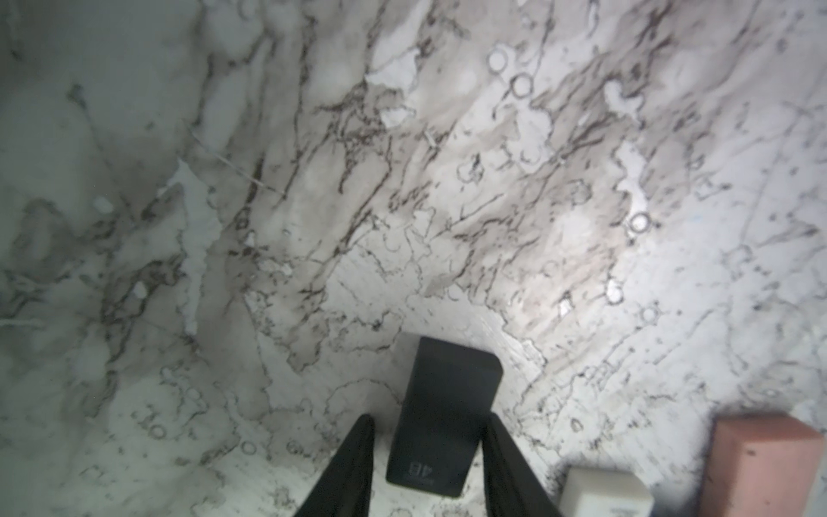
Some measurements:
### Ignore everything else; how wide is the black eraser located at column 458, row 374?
roughly 2.4 cm

